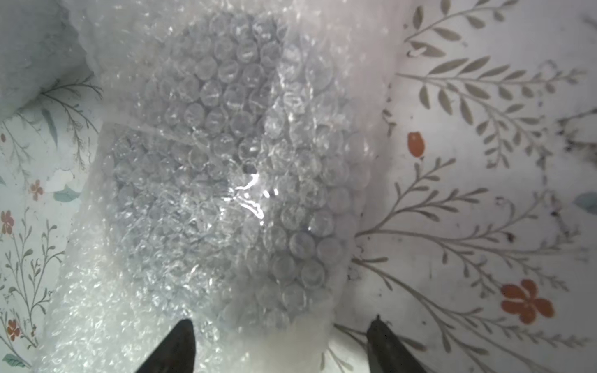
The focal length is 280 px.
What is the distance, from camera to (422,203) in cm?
11.3

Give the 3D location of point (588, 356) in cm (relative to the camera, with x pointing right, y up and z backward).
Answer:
(9.4, -5.2, -9.7)

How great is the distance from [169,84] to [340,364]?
5.46 inches

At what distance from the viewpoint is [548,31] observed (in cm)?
10.0

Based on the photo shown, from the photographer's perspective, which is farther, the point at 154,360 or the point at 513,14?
the point at 513,14

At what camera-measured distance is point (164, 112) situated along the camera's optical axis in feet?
0.409

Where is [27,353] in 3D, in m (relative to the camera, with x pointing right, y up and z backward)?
(-0.204, -0.117, -0.196)

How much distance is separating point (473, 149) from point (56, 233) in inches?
10.08

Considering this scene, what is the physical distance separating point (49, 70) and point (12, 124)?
0.091 meters

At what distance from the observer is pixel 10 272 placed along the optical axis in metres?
0.205

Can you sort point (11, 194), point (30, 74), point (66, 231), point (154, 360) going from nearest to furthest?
point (154, 360), point (30, 74), point (66, 231), point (11, 194)

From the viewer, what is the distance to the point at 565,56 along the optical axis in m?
0.099

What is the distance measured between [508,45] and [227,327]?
15.5cm

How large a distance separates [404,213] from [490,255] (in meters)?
0.031

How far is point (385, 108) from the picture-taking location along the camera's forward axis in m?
0.117

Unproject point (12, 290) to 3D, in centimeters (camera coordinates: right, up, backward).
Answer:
(-22.5, -7.7, -20.4)

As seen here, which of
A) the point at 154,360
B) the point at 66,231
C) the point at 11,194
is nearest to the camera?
the point at 154,360

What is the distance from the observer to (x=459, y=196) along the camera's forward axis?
4.28 inches

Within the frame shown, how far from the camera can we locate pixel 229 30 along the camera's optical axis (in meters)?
0.108

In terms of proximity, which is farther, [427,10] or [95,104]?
[95,104]

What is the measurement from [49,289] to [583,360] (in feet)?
0.943

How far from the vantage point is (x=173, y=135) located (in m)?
0.123

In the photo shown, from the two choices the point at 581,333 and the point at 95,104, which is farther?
the point at 95,104
